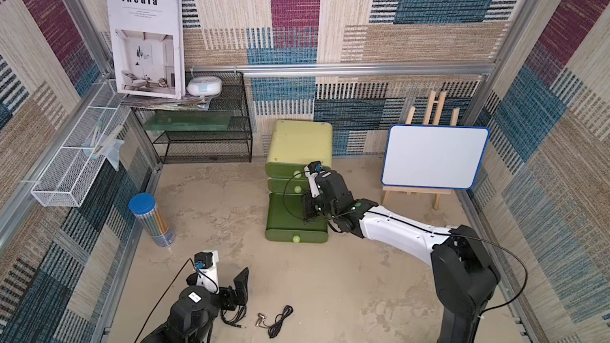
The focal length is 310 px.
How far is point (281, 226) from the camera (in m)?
1.014
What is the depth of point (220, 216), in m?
1.062
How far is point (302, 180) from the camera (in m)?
0.914
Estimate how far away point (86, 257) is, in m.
0.847
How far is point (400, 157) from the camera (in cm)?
99.1
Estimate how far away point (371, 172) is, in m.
1.196
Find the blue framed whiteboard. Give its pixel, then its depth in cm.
(416, 151), 99.3 cm
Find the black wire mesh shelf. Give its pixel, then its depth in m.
(204, 92), 0.880 m
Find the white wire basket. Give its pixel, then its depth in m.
(65, 183), 0.711 m
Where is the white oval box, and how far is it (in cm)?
(202, 86), 87.6 cm
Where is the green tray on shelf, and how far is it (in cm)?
(161, 121), 100.0 cm
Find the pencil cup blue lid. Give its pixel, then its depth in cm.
(143, 205), 85.4 cm
